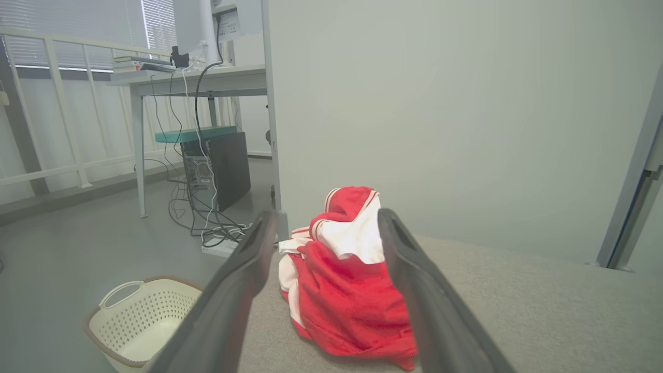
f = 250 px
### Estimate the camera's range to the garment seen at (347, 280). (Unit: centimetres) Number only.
27.2

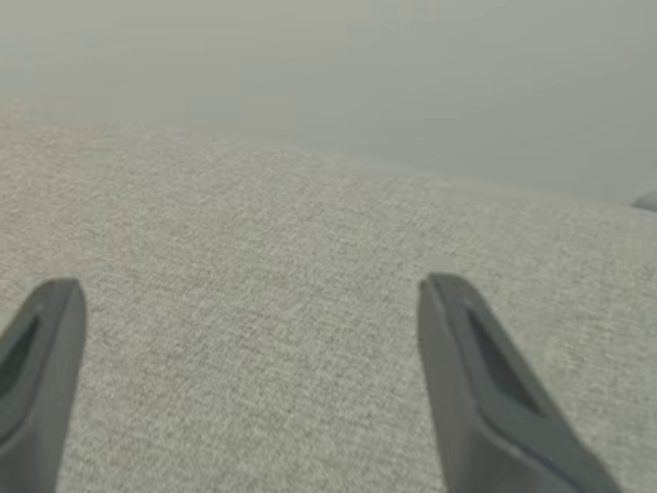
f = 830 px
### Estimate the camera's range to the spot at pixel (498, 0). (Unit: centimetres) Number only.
51.6

